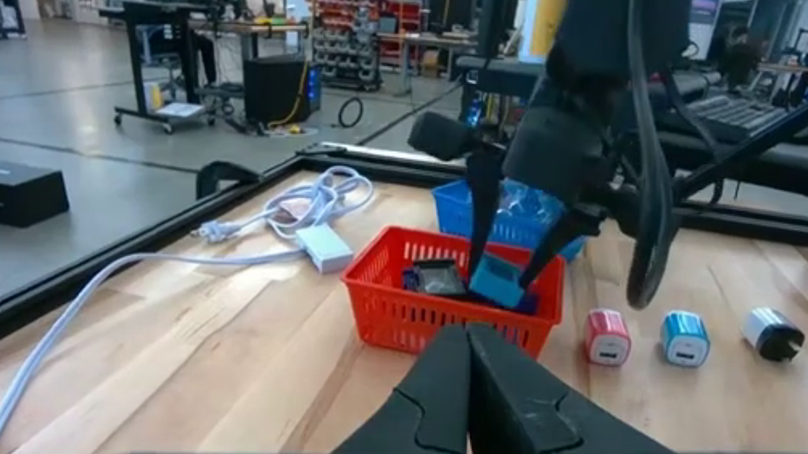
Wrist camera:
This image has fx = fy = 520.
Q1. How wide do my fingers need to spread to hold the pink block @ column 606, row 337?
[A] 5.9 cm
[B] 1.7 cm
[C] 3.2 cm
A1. C

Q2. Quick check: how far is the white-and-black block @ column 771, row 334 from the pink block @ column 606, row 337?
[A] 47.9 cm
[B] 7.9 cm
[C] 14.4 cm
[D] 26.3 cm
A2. C

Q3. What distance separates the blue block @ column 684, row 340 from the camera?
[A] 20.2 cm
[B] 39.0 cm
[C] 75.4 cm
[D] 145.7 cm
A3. B

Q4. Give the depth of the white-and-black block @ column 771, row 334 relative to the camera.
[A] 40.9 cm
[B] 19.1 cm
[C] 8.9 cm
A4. A

